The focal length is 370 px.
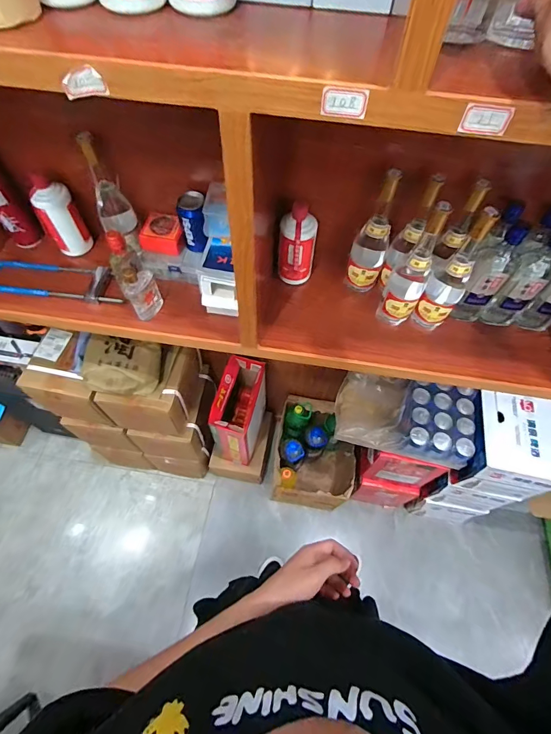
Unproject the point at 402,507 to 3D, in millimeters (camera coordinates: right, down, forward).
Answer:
(542, 599, 1580)

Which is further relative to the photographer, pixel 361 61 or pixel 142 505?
pixel 142 505

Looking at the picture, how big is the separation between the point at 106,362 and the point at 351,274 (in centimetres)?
68.1

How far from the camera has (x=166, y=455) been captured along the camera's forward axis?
4.966 ft

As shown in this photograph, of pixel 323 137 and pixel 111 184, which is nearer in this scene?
pixel 323 137

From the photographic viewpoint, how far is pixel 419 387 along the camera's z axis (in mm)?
1172

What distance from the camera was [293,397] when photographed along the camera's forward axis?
1.537 metres

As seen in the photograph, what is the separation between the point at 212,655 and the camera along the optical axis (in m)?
0.337

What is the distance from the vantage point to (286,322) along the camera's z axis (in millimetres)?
819

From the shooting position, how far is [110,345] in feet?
3.416

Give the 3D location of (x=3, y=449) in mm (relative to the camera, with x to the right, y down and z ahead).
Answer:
(-1248, 380, 1706)

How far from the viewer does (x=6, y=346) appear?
1.301 meters

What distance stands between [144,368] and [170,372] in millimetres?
95

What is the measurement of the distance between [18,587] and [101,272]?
135.4 cm

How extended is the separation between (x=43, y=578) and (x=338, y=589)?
146.2 centimetres

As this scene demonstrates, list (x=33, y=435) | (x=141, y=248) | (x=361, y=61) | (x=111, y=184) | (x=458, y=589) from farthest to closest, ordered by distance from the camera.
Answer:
(x=33, y=435) > (x=458, y=589) > (x=141, y=248) > (x=111, y=184) > (x=361, y=61)

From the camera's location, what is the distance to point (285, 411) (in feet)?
5.088

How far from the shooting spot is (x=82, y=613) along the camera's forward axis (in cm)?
142.2

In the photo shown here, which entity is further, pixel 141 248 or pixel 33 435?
pixel 33 435

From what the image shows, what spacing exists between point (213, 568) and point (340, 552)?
1.192m

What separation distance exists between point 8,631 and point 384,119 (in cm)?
192.8

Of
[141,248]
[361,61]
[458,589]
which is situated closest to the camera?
[361,61]

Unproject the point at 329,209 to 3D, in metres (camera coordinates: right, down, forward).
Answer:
(0.109, -0.318, 0.751)
